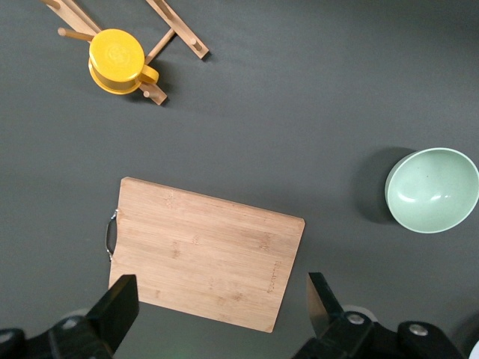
The left/right gap between the gripper fingers and the wooden cutting board at (x=208, y=257) measures 5.2 cm to the left.
